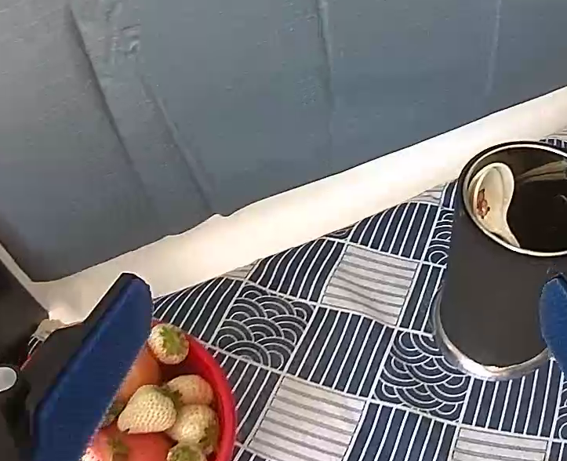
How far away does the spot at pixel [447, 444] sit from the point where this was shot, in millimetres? 332
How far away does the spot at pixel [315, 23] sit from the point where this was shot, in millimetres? 392
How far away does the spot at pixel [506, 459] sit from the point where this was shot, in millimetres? 315
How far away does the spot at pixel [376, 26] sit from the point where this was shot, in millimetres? 411
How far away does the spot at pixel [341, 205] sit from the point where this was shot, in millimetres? 513
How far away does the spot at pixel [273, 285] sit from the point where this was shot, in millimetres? 462
